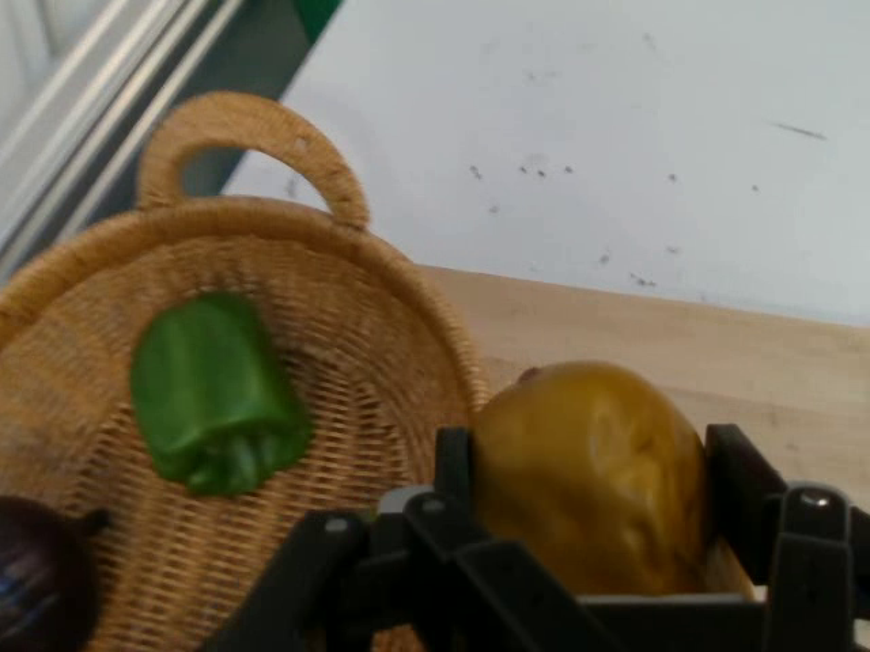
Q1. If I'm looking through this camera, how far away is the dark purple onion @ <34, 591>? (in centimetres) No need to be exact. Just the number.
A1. 33

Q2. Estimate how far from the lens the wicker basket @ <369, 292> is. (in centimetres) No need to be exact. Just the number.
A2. 39

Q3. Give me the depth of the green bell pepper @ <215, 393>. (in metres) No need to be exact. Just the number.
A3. 0.35

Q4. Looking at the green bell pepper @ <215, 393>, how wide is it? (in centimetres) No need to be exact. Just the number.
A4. 6

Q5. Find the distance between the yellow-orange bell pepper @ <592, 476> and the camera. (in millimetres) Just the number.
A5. 156

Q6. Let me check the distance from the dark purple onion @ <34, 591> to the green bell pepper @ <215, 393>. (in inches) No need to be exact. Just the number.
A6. 4

